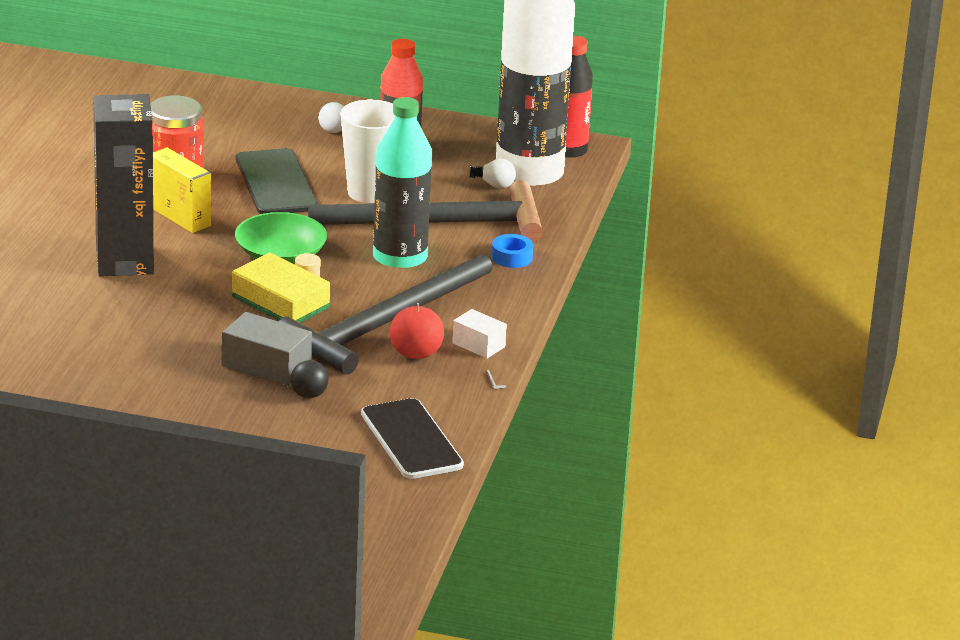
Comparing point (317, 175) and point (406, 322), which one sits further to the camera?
point (317, 175)

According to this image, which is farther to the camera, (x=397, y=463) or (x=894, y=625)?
(x=894, y=625)

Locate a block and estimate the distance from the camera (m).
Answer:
(265, 347), 3.563 m

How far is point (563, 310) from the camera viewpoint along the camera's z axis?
4430mm

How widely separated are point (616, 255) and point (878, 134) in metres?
1.99

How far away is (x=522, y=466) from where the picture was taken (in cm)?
457.7

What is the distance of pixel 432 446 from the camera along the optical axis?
3467 mm

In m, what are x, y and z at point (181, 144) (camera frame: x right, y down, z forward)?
(-0.369, -0.217, 3.909)

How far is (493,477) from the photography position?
4598 mm

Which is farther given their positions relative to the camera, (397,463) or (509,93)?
(509,93)

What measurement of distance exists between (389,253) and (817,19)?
3050 mm

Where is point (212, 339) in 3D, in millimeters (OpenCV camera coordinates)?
(-309, 23, 3655)

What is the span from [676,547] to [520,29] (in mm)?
1321

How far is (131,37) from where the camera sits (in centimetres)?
438.2

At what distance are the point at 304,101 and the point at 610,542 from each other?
854 mm

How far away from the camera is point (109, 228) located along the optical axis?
3736 mm

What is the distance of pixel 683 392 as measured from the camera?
17.670 ft

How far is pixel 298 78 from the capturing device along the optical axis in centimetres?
435.0
